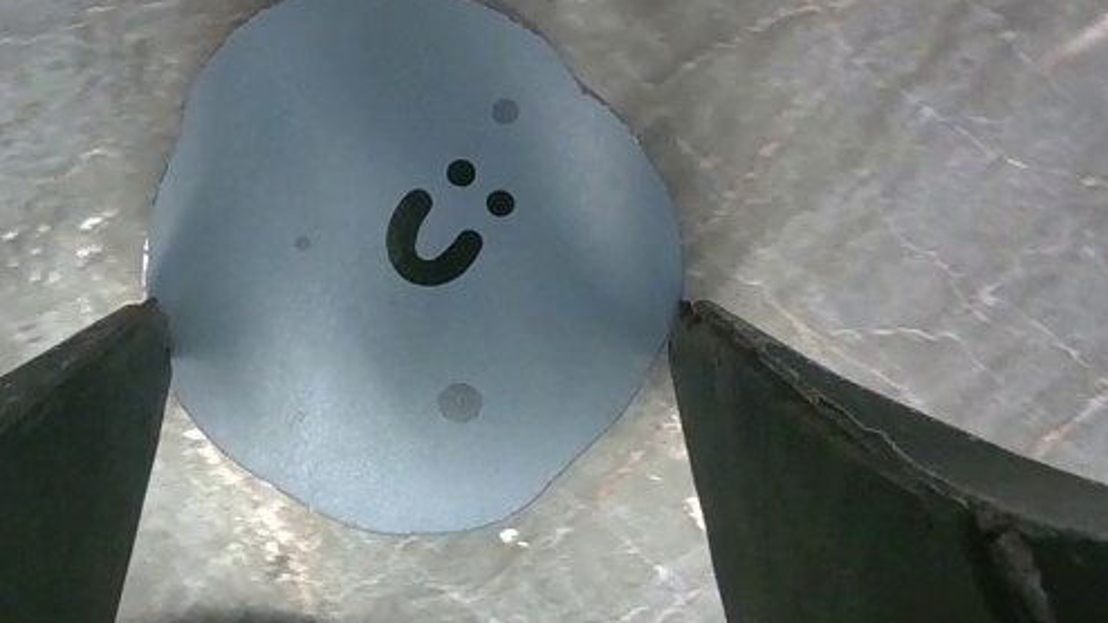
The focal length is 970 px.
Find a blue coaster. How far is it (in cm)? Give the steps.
Location: (413, 243)
Endpoints: (205, 69), (584, 448)
Apparent size = sqrt((584 - 205)**2 + (448 - 69)**2) = 536 px
True size ~ 8.4 cm
Distance from the camera = focal length * true size / apparent size = 970 * 8.4 / 536 = 15.2 cm
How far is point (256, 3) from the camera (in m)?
0.144
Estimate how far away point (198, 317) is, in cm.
15.2
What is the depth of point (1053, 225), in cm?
15.2
